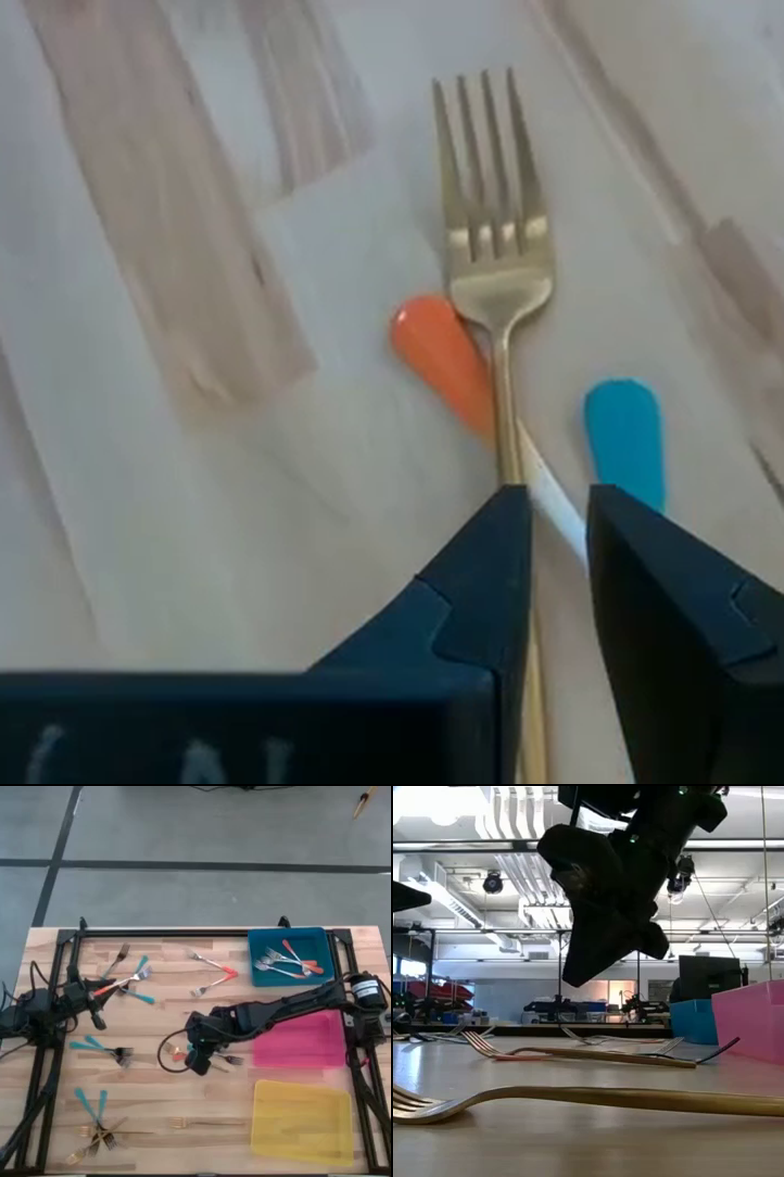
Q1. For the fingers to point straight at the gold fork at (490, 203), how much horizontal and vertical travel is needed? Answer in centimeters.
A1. Left by 1 cm, then up by 4 cm.

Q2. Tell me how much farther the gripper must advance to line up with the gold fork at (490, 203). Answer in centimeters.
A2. 10 cm.

